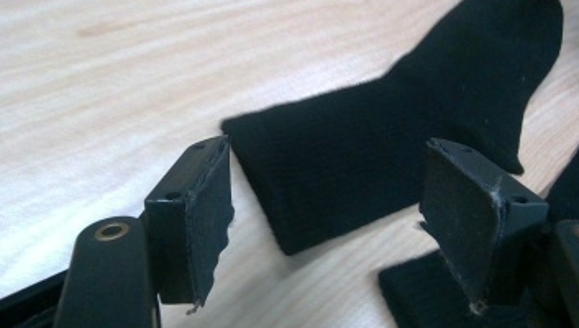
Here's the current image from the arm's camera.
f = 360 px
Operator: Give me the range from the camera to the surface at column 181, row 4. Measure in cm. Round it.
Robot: 21 cm
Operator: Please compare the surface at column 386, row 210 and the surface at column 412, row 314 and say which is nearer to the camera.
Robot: the surface at column 412, row 314
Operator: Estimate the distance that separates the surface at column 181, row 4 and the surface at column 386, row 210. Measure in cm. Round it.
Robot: 17 cm
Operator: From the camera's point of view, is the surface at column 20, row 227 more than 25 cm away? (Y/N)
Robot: N
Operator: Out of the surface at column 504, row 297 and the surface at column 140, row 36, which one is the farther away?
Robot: the surface at column 140, row 36
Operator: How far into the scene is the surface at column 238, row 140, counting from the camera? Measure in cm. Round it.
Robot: 17 cm
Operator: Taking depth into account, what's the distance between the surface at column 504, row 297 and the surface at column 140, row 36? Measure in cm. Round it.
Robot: 20 cm
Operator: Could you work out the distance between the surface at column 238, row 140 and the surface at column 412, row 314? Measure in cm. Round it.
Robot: 11 cm
